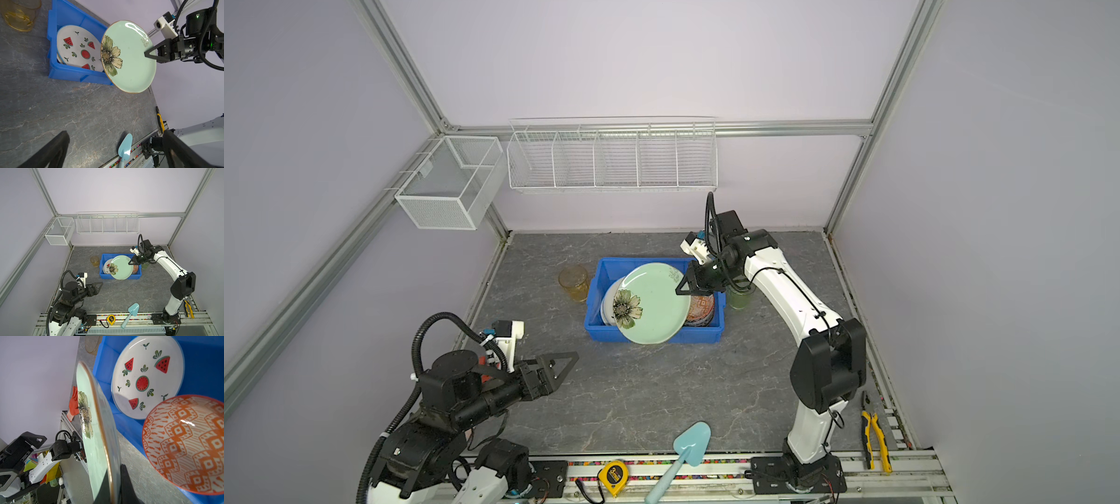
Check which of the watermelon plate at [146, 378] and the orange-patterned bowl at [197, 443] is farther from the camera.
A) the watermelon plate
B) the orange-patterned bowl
A
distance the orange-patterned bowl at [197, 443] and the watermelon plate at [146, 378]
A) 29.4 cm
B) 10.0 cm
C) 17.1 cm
C
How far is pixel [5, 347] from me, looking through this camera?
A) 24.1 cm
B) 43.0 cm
B
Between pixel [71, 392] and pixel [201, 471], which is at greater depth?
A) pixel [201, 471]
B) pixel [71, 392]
B
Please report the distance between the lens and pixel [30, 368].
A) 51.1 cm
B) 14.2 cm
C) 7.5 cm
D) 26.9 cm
A
